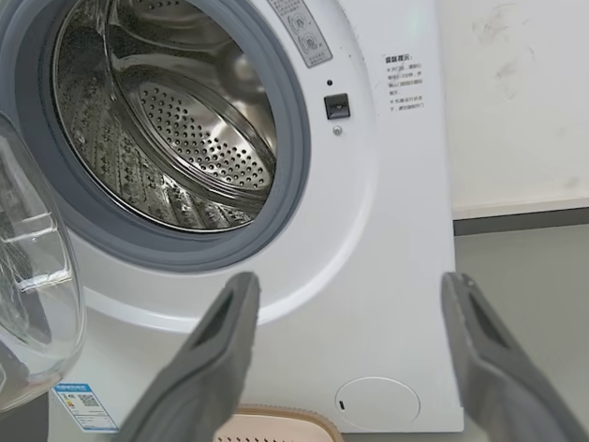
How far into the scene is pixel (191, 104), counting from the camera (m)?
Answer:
0.882
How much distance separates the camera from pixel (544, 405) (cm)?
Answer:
6.9
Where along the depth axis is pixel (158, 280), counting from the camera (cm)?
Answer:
59.9
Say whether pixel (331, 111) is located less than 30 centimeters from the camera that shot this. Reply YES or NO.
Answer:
NO
